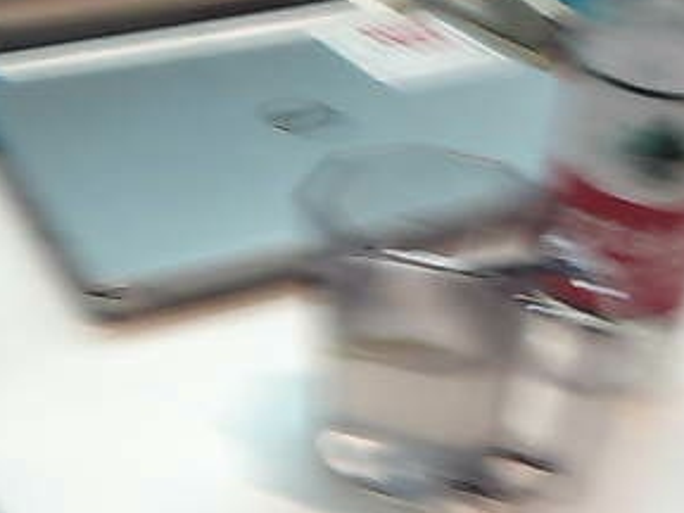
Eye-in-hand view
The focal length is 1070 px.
the bottle @ (642, 141) distance from viewpoint:
38.5 cm
distance the mug @ (416, 333) to the bottle @ (642, 141):
11.2 cm
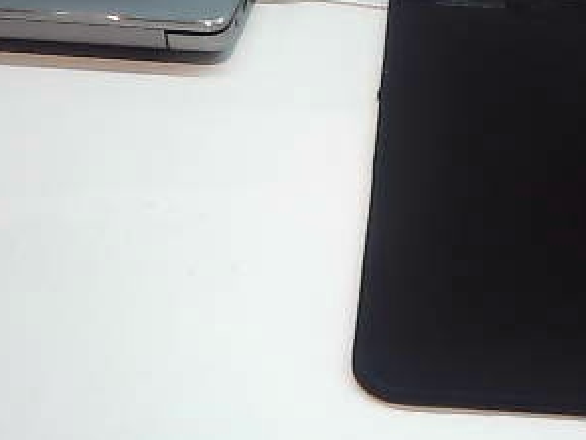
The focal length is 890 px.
the spot at (508, 176) distance from viewpoint:
33.7 cm
distance the spot at (523, 170) to the spot at (172, 44):
17.2 cm
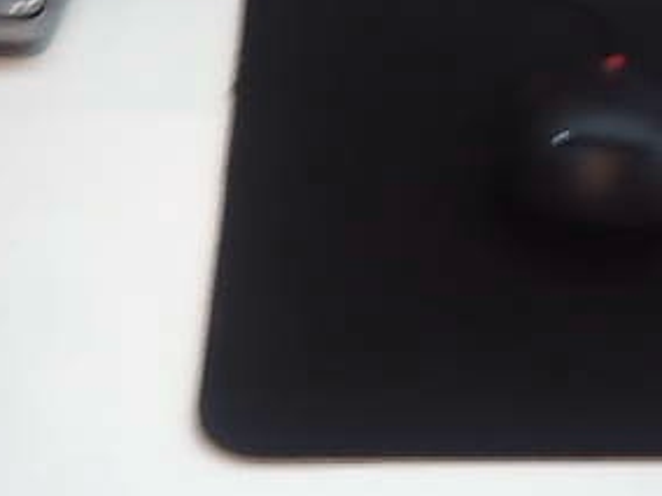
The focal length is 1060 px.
the spot at (311, 324) distance from viewpoint:
28.8 cm
distance the spot at (57, 166) to the black mouse mat @ (532, 217):
15.4 cm
